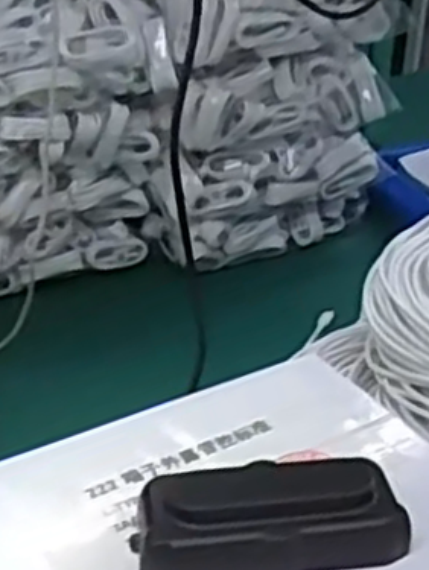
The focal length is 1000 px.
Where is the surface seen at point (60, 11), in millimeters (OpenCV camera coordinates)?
(-132, -234, 875)

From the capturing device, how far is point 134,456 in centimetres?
45.6

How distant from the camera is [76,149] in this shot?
3.063ft

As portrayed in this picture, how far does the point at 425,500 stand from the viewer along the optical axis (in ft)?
1.39

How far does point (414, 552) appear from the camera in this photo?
408mm

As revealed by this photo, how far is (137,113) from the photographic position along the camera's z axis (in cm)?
94.0

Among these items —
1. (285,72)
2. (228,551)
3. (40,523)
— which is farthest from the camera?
(285,72)

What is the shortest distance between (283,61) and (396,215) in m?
0.22

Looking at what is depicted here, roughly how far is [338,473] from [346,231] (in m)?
0.70

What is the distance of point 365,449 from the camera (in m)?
0.45

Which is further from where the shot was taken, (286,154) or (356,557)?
(286,154)

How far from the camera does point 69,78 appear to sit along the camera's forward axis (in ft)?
2.91

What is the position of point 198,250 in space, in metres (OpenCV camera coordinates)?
(-0.016, -0.035, 1.012)

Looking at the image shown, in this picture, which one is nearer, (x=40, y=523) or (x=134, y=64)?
(x=40, y=523)

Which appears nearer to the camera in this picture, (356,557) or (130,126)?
(356,557)

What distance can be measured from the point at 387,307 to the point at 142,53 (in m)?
0.41

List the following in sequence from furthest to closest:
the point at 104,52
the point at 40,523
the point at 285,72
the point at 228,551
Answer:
1. the point at 285,72
2. the point at 104,52
3. the point at 40,523
4. the point at 228,551

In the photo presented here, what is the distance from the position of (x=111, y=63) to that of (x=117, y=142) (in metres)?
0.09

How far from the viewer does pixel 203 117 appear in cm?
92.3

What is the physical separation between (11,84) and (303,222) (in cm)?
36.1

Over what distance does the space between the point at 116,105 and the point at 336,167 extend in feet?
0.83

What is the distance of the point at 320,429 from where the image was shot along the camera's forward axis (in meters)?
0.47

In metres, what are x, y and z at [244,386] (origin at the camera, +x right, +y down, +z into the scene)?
(0.015, 0.052, 0.505)
